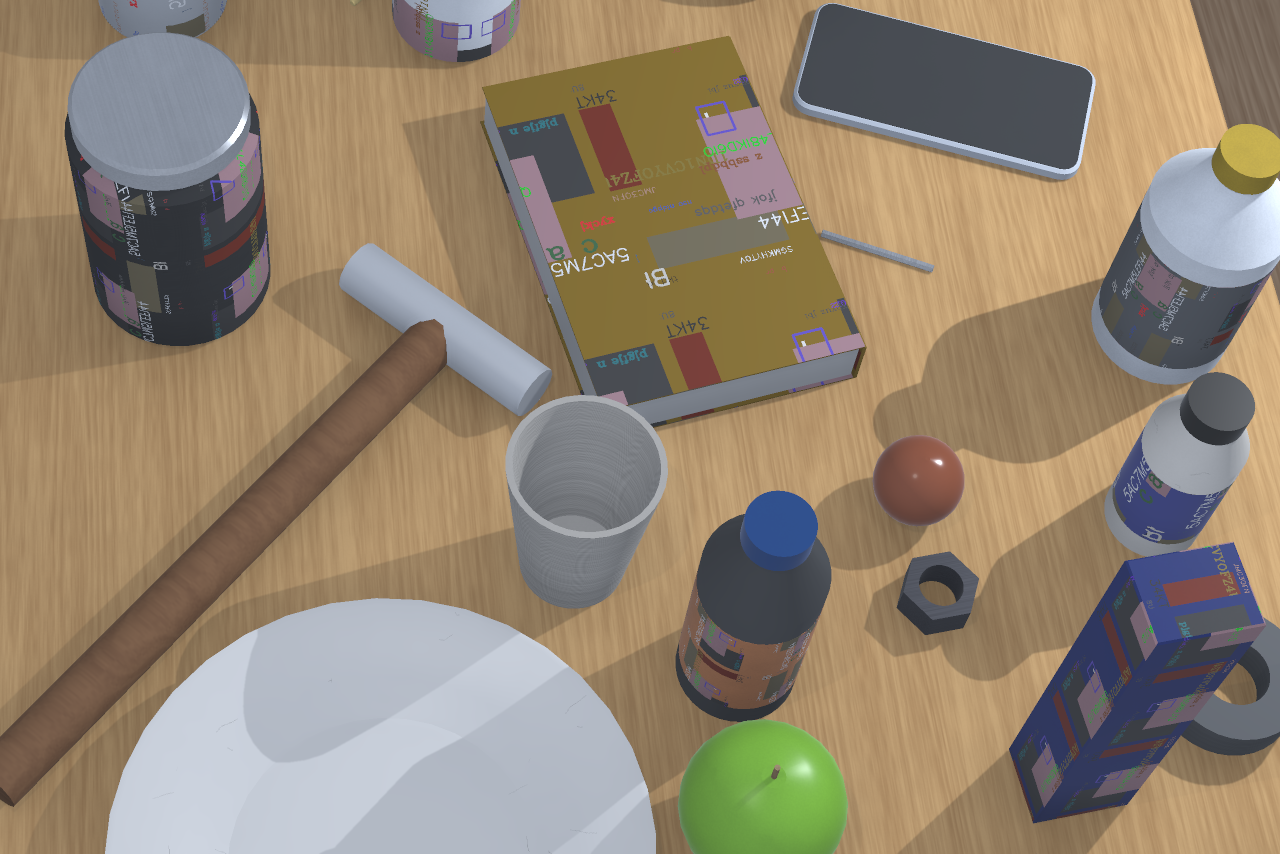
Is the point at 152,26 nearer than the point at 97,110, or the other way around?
the point at 97,110

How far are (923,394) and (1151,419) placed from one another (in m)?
0.127

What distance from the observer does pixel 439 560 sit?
1076 millimetres

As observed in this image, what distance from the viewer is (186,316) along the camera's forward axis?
1.090 metres

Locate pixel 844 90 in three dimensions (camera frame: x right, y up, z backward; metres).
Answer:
(0.107, 0.176, -1.223)

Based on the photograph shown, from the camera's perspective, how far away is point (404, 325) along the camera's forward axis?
1117 millimetres

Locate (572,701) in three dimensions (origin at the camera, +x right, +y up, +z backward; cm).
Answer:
(-3.0, -12.0, -102.5)

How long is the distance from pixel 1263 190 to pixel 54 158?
58.4cm

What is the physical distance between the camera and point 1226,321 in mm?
1115

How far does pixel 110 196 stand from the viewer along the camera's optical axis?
3.323 ft

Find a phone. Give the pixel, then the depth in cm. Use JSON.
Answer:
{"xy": [945, 91], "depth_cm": 122.9}

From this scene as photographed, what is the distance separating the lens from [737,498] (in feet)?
3.630

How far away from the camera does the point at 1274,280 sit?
2.199 meters

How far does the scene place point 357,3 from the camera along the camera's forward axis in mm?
1227

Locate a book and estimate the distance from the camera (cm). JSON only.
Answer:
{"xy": [669, 233], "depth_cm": 114.2}

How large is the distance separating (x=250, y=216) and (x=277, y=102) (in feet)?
0.500

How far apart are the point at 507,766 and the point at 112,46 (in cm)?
36.0

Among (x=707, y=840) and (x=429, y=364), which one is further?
(x=429, y=364)

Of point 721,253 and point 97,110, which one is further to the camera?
point 721,253
